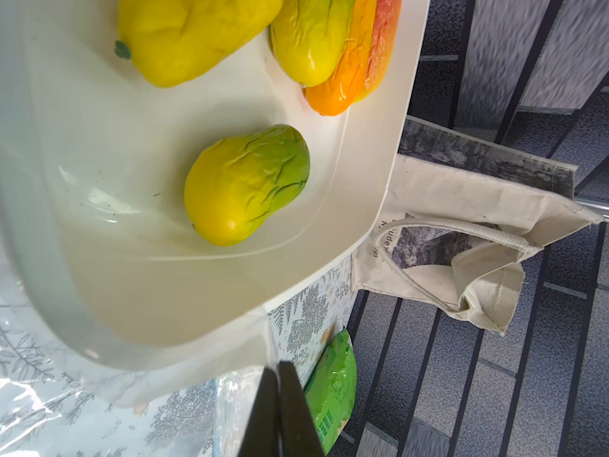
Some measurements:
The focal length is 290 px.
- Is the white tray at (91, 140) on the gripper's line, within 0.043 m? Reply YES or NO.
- NO
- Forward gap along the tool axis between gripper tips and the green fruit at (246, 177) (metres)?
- About 0.092 m along the axis.
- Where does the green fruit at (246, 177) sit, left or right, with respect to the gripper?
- Left.
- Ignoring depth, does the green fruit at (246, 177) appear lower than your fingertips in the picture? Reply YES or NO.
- NO.
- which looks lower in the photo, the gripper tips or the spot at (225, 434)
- The spot at (225, 434) is lower in the photo.
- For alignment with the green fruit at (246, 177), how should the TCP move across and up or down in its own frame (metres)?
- It's 0.016 m left and 0.031 m up.
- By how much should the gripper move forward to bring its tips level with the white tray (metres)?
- Still 0.073 m.
